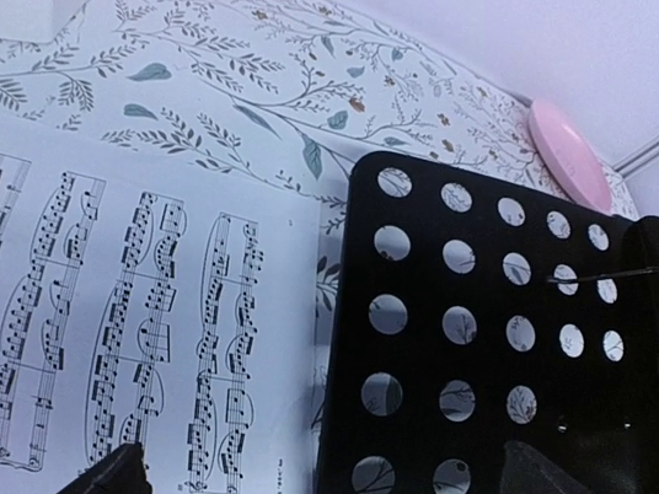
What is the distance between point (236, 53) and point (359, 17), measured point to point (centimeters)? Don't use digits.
twenty centimetres

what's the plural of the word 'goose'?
the plural of 'goose' is 'geese'.

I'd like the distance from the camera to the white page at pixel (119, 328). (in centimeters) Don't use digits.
eighteen centimetres

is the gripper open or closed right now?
it's open, with its two dark fingertips well apart at the bottom edge.

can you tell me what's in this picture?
a sheet of printed music lies next to a black panel full of round holes on a leafy patterned surface, with a pink rounded object near the wall at the upper right.

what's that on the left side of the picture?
a page of sheet music

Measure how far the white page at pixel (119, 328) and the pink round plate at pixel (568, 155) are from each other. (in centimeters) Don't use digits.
sixty-four centimetres

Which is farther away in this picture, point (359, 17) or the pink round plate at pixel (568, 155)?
the pink round plate at pixel (568, 155)

